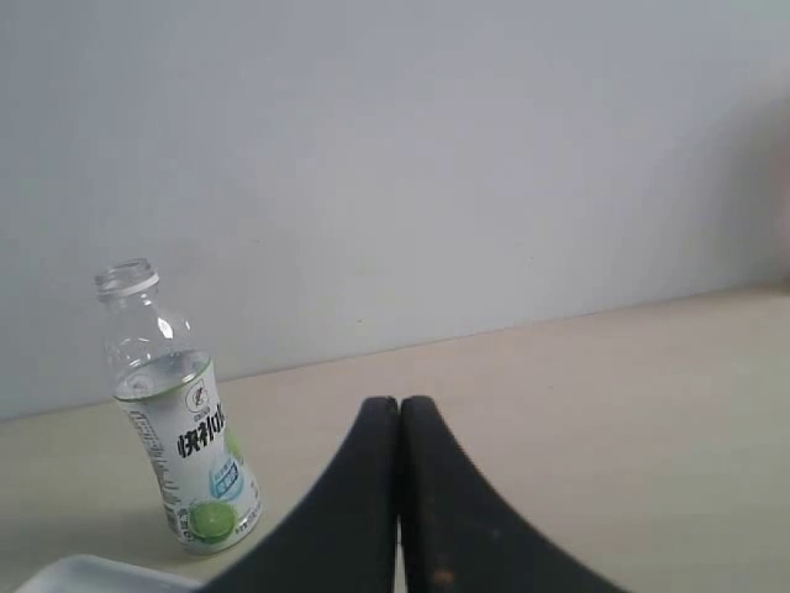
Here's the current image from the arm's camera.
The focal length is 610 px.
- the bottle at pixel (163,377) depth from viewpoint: 428 millimeters
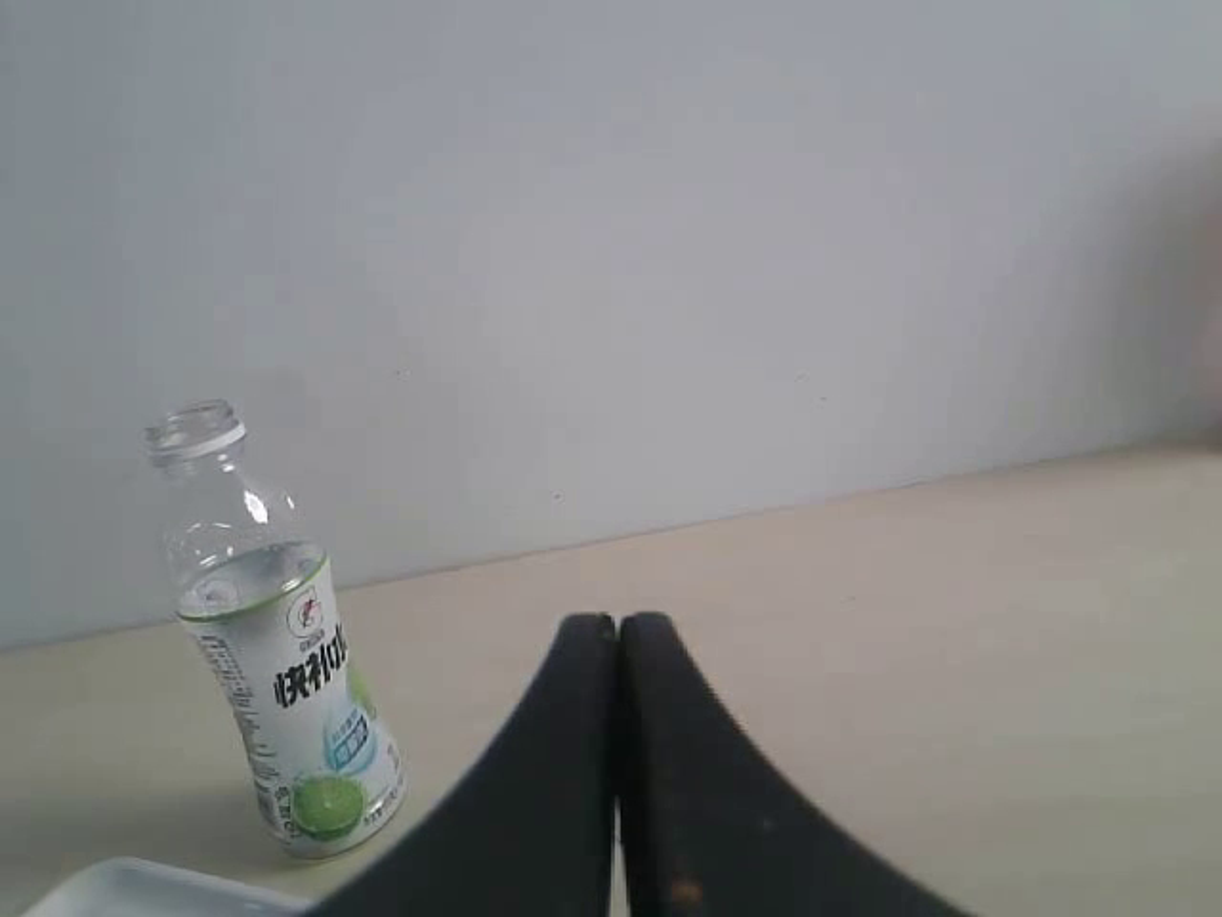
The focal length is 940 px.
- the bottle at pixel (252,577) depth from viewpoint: 429 millimeters
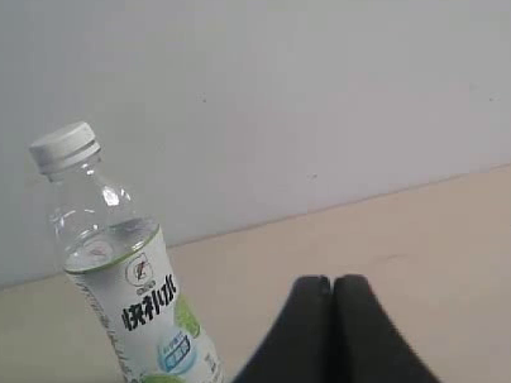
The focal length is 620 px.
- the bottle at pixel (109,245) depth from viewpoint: 432 millimeters
